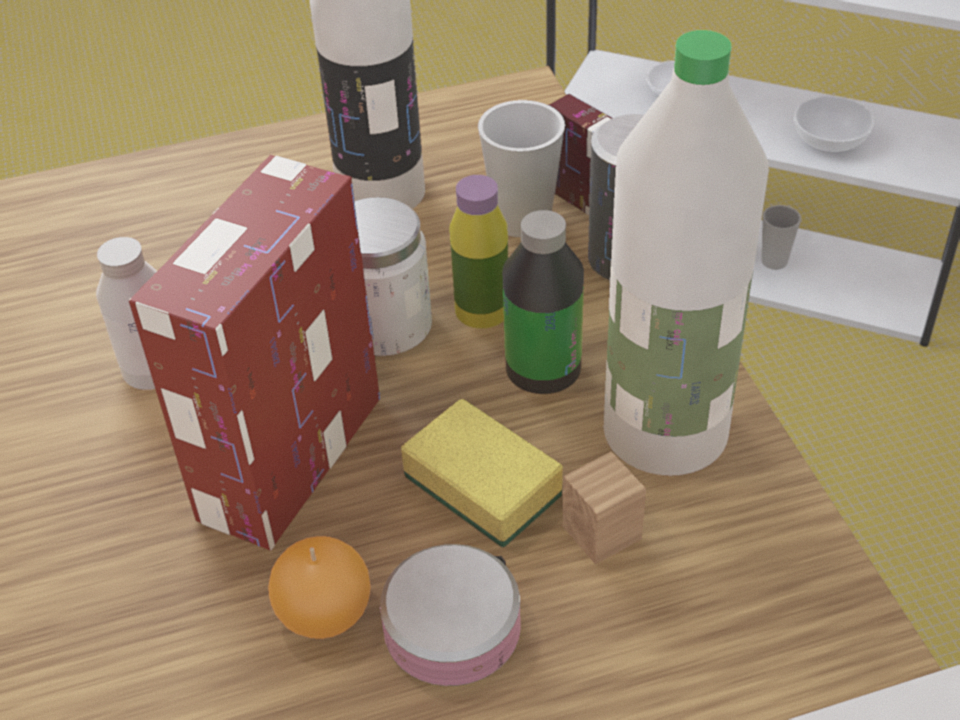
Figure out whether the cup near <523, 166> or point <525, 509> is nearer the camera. Point <525, 509>.
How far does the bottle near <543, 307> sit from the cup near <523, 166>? 6.7in.
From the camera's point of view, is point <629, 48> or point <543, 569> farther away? Point <629, 48>.
